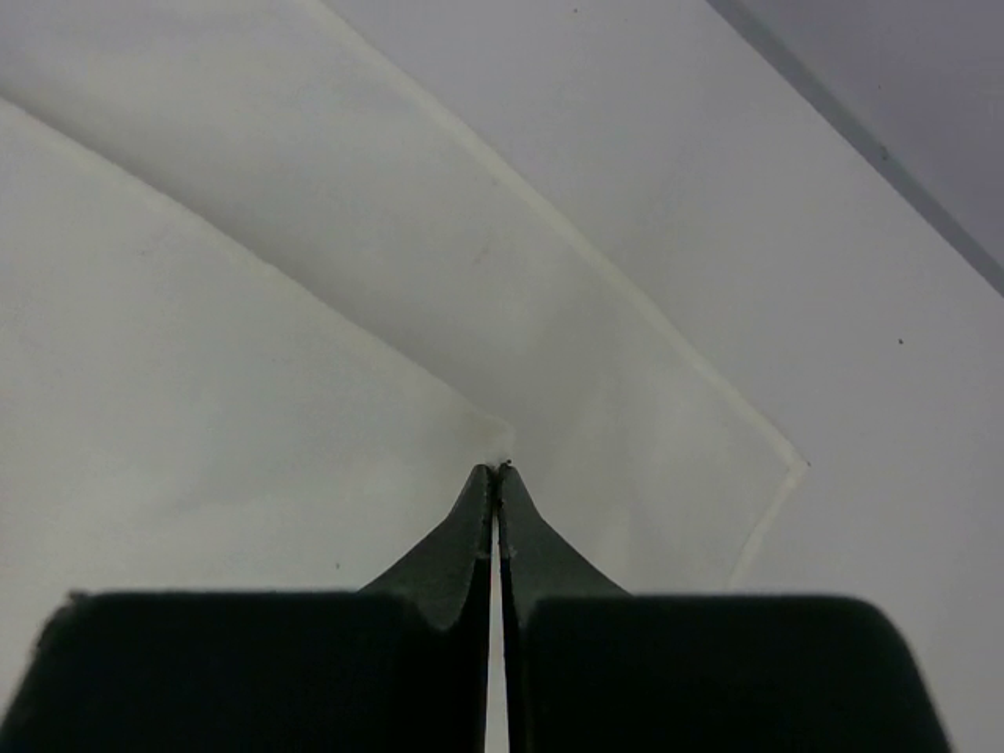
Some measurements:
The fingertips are 119 mm off the table.
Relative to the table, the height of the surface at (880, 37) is 32 mm.
